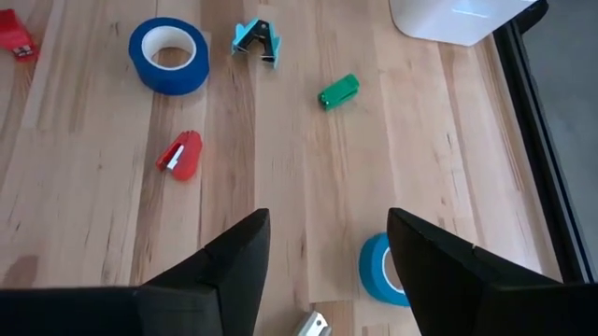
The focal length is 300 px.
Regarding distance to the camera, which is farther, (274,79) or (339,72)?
(339,72)

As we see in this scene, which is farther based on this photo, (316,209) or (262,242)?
(316,209)

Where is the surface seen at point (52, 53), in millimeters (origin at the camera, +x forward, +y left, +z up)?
(247, 209, 95)

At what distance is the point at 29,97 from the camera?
0.764 ft

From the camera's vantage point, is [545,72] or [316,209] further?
[545,72]

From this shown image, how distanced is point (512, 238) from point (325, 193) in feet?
0.681

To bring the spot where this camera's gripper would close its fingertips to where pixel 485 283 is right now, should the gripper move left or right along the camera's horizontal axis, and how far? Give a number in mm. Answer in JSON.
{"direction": "right", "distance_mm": 24}

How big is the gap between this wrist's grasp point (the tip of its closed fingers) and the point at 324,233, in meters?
0.158

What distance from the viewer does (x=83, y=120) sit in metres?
0.238

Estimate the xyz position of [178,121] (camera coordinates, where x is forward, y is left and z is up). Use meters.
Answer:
(0.258, 0.109, 0.040)

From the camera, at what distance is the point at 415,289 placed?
8.5cm

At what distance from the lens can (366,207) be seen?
280 millimetres

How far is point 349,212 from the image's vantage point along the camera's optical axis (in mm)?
274

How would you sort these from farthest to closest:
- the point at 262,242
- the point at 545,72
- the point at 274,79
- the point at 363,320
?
the point at 545,72 → the point at 274,79 → the point at 363,320 → the point at 262,242

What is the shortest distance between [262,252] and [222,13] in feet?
0.943

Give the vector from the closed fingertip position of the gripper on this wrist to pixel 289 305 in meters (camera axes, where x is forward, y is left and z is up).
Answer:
(0.128, 0.023, -0.090)

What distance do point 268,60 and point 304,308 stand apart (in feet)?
0.727

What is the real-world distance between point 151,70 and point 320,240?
0.197 metres

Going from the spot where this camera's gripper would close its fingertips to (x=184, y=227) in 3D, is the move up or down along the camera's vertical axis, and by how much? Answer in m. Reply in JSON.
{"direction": "down", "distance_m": 0.028}

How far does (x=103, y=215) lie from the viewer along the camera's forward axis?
222 millimetres

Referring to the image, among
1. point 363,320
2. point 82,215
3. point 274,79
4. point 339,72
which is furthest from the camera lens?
point 339,72

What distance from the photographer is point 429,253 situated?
7.8 cm

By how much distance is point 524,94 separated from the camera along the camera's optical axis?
361mm

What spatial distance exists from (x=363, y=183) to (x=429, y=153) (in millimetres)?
86

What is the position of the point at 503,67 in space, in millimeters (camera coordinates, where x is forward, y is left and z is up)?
(389, -259, 130)

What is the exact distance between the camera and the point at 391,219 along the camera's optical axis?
0.102m

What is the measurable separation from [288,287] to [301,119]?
0.151m
